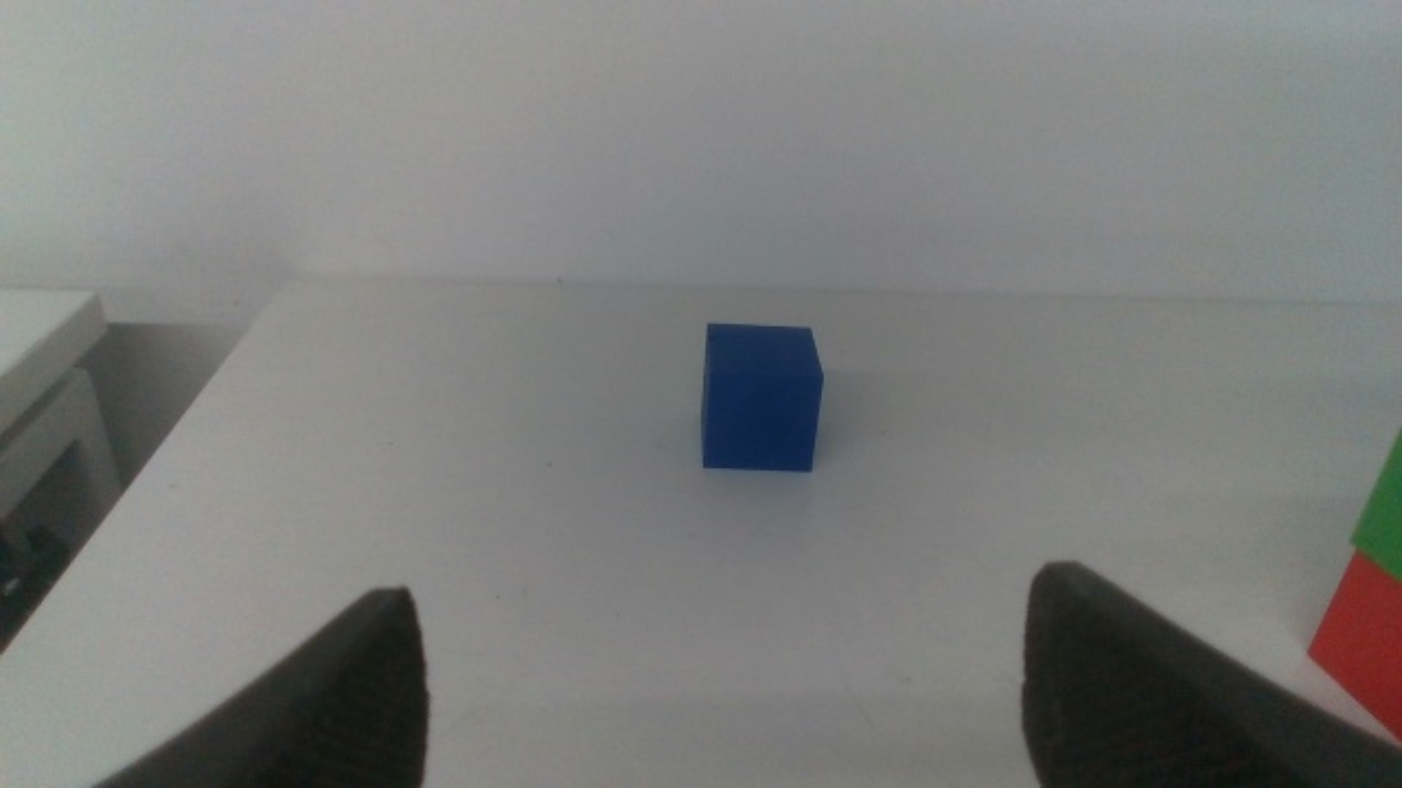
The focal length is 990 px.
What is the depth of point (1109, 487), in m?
0.462
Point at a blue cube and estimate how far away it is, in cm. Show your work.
Pixel: (761, 390)
Opposite edges: (758, 470), (766, 327)
Apparent size = √((766 − 758)² + (470 − 327)²) = 143 px
Actual size ≈ 6.8 cm
Distance from the camera = focal length × actual size ÷ apparent size = 990 × 6.8 ÷ 143 = 47.1 cm
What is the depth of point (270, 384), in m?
0.521
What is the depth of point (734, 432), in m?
0.450
